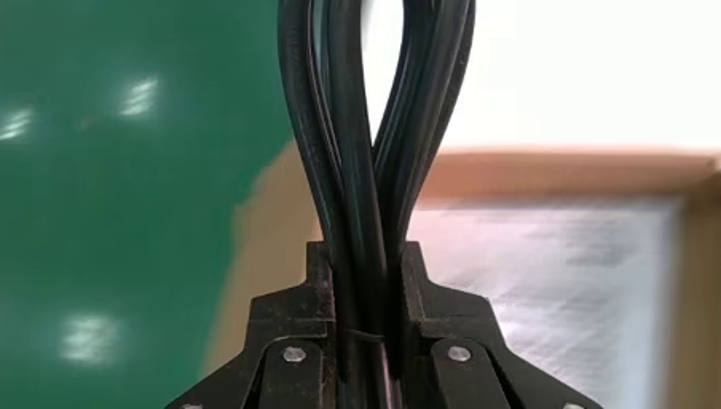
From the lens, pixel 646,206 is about 312 millimetres away.
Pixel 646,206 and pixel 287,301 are 224 millimetres apart.
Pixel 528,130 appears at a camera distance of 354 millimetres.
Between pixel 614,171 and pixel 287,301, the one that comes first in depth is pixel 287,301.
